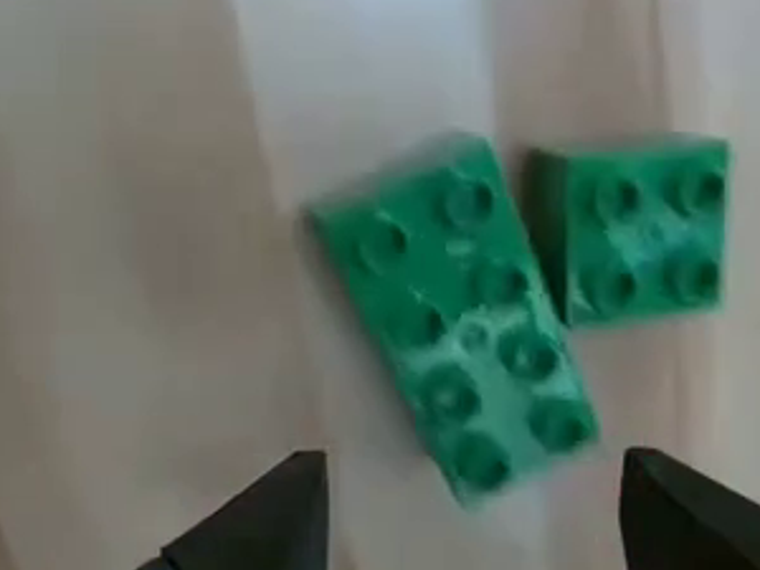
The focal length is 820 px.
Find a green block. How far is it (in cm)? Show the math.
Pixel: (421, 234)
Edges: (386, 357), (540, 280)
Span in pixels = sqrt((540 - 386)^2 + (357 - 280)^2) = 172 px
Physical span ≈ 3.1 cm
Distance = focal length * physical span / span in pixels = 820 * 3.1 / 172 = 14.8 cm
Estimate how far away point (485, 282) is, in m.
0.147
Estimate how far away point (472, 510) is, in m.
0.185
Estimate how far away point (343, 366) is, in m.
0.167
